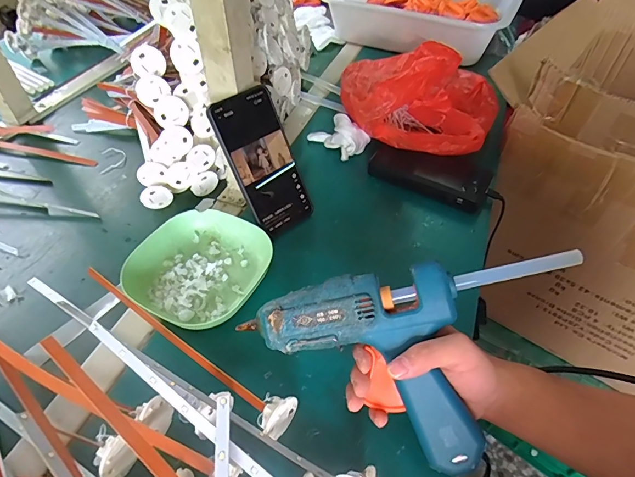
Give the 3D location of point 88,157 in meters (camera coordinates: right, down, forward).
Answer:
(-0.365, -0.129, 0.625)

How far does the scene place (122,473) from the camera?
1.000ft

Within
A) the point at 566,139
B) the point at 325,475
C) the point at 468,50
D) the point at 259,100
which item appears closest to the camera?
the point at 325,475

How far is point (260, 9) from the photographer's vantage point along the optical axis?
0.56 m

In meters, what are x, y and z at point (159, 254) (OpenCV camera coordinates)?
(-0.181, 0.019, 0.452)

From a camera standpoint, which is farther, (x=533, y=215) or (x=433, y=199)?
(x=533, y=215)

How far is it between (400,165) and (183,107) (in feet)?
0.96

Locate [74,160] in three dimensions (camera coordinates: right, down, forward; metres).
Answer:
(-0.373, -0.120, 0.605)

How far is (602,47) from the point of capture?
0.74 meters

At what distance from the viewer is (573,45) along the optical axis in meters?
0.73

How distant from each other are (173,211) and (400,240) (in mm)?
309

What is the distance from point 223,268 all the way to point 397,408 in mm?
237

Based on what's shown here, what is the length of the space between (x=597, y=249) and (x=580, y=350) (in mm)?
259

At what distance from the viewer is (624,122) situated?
445mm

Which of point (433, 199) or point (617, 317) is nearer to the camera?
point (433, 199)

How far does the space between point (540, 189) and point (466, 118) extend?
0.15m

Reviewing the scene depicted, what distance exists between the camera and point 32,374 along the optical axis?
318 millimetres

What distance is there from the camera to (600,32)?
71.9 cm

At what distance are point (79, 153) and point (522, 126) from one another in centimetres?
67.5

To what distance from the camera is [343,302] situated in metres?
0.31

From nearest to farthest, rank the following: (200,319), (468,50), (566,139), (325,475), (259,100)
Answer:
(325,475) → (200,319) → (259,100) → (566,139) → (468,50)

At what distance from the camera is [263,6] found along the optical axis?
1.805 feet

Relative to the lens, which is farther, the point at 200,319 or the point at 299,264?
the point at 299,264
